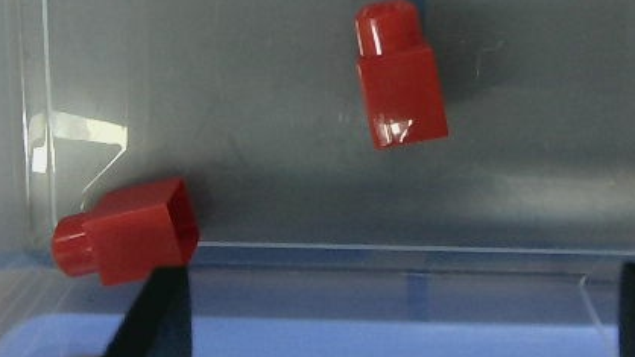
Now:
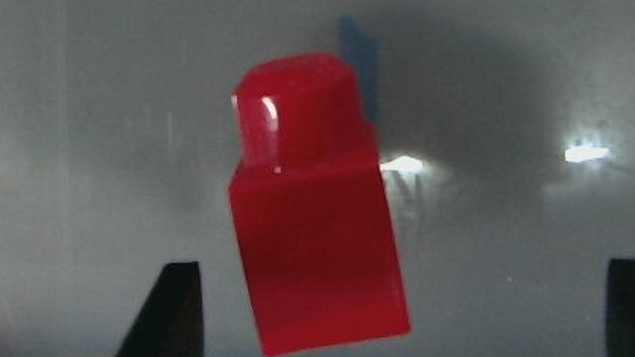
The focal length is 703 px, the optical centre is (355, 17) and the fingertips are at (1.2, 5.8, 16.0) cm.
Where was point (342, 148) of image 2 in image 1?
[412, 43]
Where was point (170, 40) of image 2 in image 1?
out of view
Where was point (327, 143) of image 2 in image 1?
[404, 41]
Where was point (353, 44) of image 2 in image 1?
out of view
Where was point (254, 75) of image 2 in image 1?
[365, 9]
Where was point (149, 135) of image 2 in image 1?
[302, 49]
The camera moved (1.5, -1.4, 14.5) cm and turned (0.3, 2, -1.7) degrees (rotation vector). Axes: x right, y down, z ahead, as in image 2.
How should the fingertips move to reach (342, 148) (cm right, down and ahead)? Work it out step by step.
Match in image 1: (412, 43)
Lens distortion: small
With the camera's turn undone = (412, 43) rotated by (-0.3, -2, 1.7) degrees = (387, 48)
Shift in y = 48 − 148 = -100 px
Pixels from centre = 48 − 17 = 31 px
Depth = (focal length × move down − pixels from centre × move ahead) / shift = (703 × (-1.4) − 31 × 14.5) / (-100) = (-984.2 − 449.5) / (-100) = -1433.7 / (-100) = 14.3 cm
Right of the camera = (x − centre x) × depth / focal length = (342 − 355) × 14.3 / 703 = -0.3 cm
Down from the camera = (y − centre y) × depth / focal length = (148 − 17) × 14.3 / 703 = 2.7 cm
Offset = (right, down, depth) − fingertips = (-0.3, 2.7, 14.3) − (1.2, 5.8, 16.0) = (-1.5, -3.1, -1.7) cm
Is that point where the fingertips would close? no
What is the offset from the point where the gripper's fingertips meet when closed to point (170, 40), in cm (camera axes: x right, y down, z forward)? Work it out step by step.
Match in image 1: out of view, so can't triangulate
Depth ≈ 16.9 cm
Right of the camera = (x − centre x) × depth / focal length = (170 − 355) × 16.9 / 703 = -4.4 cm
Down from the camera = (y − centre y) × depth / focal length = (40 − 17) × 16.9 / 703 = 0.6 cm
Offset = (right, down, depth) − fingertips = (-4.4, 0.6, 16.9) − (1.2, 5.8, 16.0) = (-5.6, -5.2, 0.9) cm
Is that point where the fingertips would close? no
